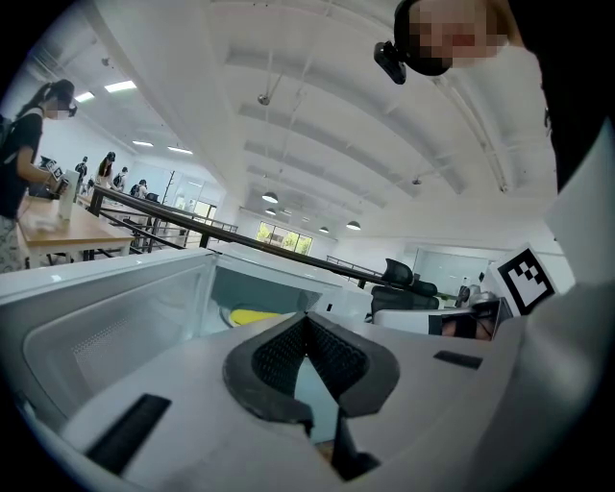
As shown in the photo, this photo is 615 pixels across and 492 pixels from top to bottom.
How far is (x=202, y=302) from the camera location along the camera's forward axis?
27.7 centimetres

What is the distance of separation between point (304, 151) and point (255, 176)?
94.16 inches

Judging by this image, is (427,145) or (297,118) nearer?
(427,145)

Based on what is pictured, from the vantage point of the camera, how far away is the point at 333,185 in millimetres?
4723

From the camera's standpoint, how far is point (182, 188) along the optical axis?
3808mm

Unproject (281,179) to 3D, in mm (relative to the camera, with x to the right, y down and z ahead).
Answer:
(-908, -2390, 5033)

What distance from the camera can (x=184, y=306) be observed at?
0.208 m

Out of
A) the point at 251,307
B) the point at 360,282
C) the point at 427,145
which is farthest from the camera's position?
the point at 427,145

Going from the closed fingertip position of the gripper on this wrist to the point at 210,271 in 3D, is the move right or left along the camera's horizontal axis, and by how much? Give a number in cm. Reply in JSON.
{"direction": "left", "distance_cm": 22.1}

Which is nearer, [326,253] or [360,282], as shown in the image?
[360,282]

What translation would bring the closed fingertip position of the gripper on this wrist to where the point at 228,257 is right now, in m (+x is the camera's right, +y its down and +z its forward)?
(-0.182, -0.024, 0.193)

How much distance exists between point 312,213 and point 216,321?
5.748 m

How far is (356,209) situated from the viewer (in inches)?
213.60

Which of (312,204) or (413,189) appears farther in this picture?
(312,204)

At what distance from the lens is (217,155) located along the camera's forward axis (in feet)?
10.328

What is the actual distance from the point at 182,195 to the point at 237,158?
2252 millimetres

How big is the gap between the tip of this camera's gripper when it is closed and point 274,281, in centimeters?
24.1

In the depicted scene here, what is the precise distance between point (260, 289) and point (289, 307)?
0.429 ft

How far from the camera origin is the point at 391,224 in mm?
4452

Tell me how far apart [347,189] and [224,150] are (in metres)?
3.913

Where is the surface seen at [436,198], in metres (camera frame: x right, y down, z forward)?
(3.736, -1.308, 3.214)

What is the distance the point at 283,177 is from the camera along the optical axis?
16.334 ft

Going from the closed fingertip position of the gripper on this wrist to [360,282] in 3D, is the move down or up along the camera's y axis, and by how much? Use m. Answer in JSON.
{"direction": "down", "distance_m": 0.306}

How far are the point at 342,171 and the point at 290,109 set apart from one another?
225.9 cm

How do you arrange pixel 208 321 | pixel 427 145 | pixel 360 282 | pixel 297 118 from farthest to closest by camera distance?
pixel 297 118
pixel 427 145
pixel 360 282
pixel 208 321

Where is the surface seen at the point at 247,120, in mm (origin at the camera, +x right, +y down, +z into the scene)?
(-1433, -3044, 2787)

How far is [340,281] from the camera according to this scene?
45.6cm
